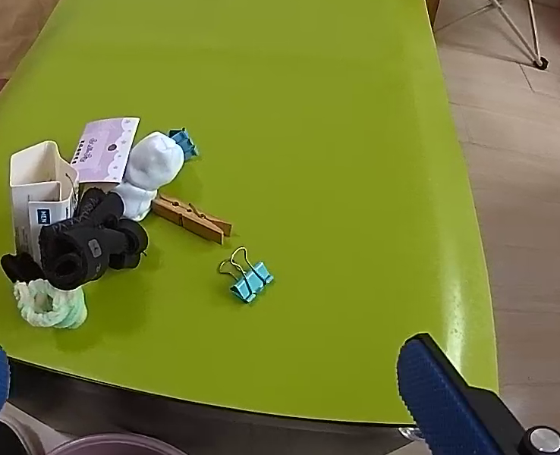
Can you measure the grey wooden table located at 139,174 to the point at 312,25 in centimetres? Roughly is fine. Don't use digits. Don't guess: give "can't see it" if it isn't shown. can't see it
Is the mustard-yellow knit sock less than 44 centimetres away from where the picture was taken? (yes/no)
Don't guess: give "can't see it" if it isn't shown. can't see it
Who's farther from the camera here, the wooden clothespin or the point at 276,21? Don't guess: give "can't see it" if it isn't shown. the point at 276,21
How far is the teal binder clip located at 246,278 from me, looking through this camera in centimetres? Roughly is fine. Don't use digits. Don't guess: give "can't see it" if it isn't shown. thirty centimetres
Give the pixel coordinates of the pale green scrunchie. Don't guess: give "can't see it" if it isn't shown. 51,305
